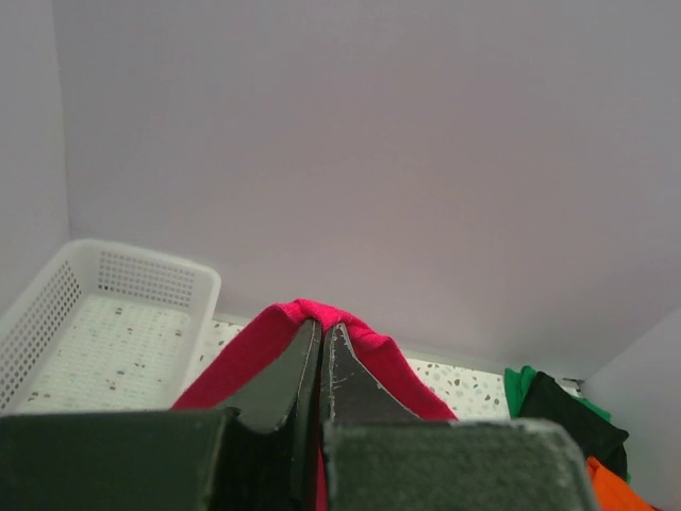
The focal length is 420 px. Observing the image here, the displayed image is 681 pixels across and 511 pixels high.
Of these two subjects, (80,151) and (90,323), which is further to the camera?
(90,323)

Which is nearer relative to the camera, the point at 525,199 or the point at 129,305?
the point at 525,199

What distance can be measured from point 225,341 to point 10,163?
1.425 ft

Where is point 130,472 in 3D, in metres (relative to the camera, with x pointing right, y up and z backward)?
(-0.016, -0.016, -0.031)

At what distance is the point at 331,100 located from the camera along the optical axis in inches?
22.49

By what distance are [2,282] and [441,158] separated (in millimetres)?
632

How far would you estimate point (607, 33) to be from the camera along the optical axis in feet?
1.714

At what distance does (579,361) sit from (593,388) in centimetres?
9.7

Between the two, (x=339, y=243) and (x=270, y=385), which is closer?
(x=270, y=385)

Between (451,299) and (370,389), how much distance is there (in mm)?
785

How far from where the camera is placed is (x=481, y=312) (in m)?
0.869

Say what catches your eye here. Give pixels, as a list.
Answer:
- white mesh basket [128,253]

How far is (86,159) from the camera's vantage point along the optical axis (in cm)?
61.5

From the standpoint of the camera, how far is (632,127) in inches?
23.95

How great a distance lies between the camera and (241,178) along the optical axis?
0.644m

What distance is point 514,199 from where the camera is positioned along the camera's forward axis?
68.9cm

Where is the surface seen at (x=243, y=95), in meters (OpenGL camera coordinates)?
(-0.142, 0.223, -0.562)

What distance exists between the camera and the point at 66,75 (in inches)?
21.17
